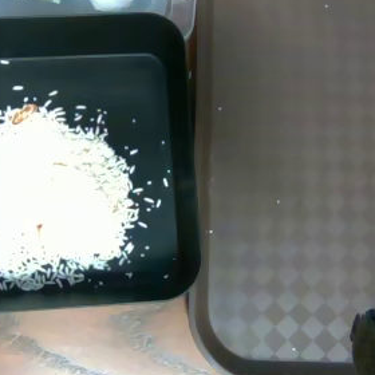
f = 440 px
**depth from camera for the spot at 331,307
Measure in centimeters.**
Roughly 31.0 centimeters.

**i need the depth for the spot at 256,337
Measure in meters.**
Roughly 0.300 meters.

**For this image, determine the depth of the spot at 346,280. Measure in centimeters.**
Roughly 31.5 centimeters.

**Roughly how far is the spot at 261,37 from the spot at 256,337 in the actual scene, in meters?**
Roughly 0.221 meters.

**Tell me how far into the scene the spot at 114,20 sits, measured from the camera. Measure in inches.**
Roughly 11.5 inches.

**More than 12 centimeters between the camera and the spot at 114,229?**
Yes.

